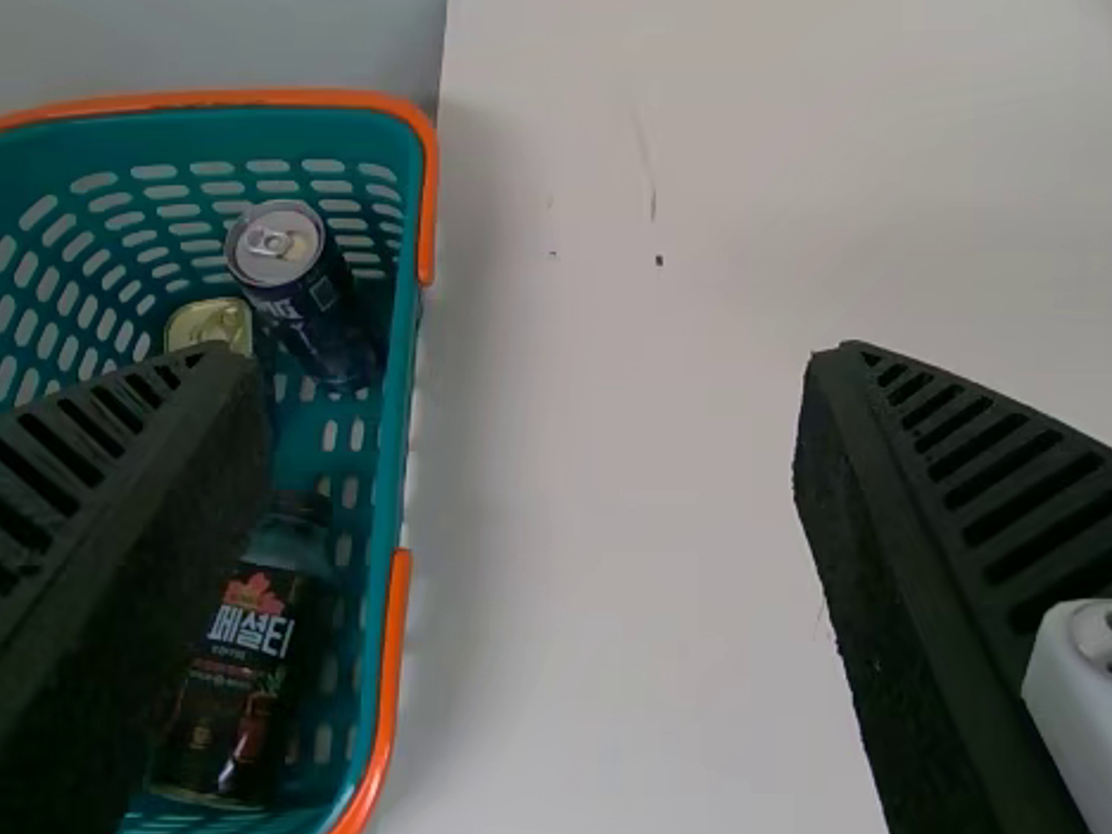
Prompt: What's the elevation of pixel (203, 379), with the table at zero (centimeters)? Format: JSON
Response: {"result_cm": 34.3}

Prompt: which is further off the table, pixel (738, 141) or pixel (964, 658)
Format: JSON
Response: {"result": "pixel (964, 658)"}

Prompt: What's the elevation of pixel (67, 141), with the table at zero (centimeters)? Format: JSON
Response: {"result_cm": 3.6}

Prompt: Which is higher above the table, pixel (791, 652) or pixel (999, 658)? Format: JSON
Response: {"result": "pixel (999, 658)"}

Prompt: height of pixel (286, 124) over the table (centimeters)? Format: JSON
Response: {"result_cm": 3.2}

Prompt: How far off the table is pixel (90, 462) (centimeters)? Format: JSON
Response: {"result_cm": 35.6}

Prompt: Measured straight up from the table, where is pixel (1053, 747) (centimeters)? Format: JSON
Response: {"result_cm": 37.1}

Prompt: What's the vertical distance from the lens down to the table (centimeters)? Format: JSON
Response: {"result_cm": 44.4}

